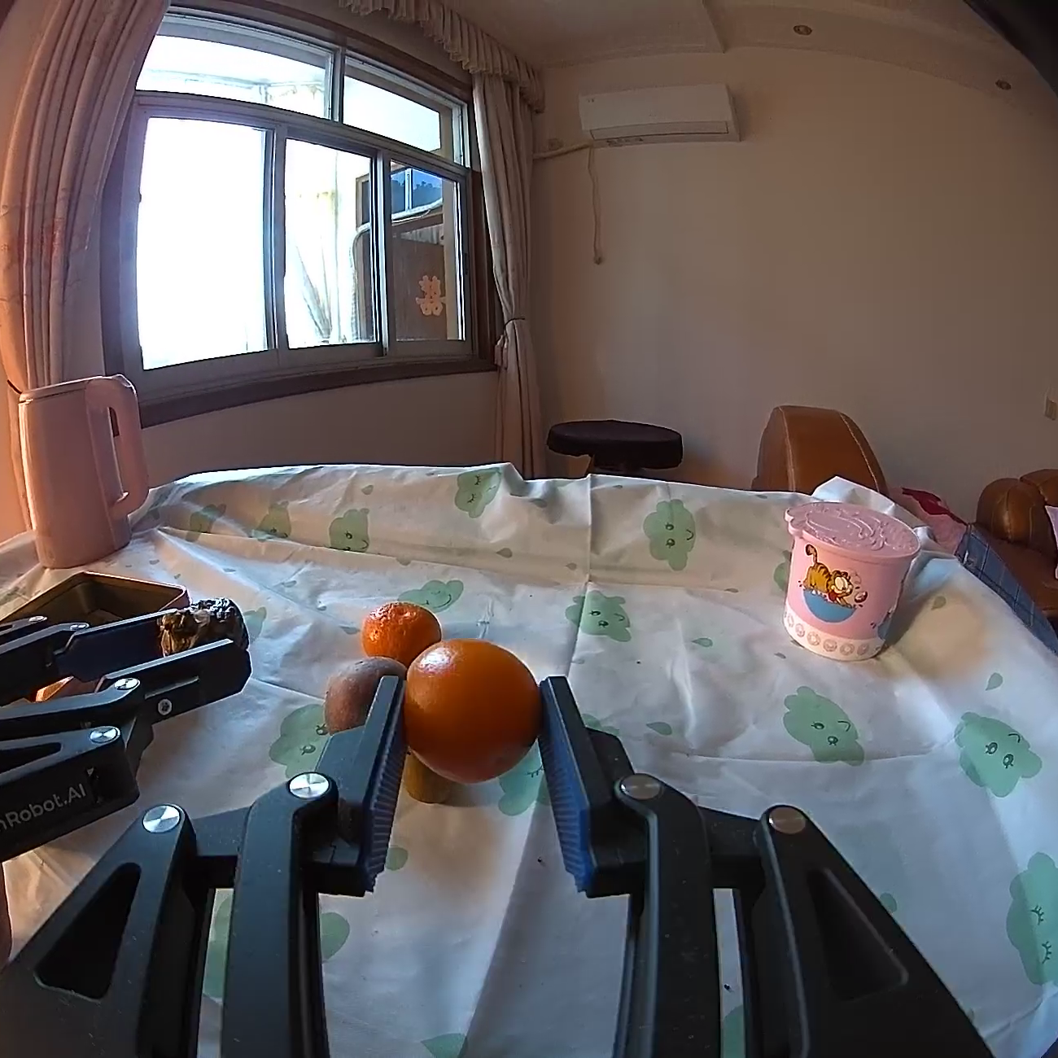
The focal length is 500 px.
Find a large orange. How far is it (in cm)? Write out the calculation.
Pixel: (469, 696)
Endpoints: (404, 711), (540, 711)
Apparent span = 540 - 404 = 136 px
True span: about 3.1 cm
Depth = focal length * true span / apparent span = 500 * 3.1 / 136 = 11.4 cm
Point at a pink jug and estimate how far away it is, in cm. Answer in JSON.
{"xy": [85, 472], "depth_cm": 44.1}
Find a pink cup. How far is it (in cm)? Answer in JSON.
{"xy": [850, 567], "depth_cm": 23.8}
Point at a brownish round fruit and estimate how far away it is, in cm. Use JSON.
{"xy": [347, 699], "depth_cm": 20.2}
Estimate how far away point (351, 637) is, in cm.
31.6
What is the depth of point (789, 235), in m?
1.558
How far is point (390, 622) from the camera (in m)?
0.277
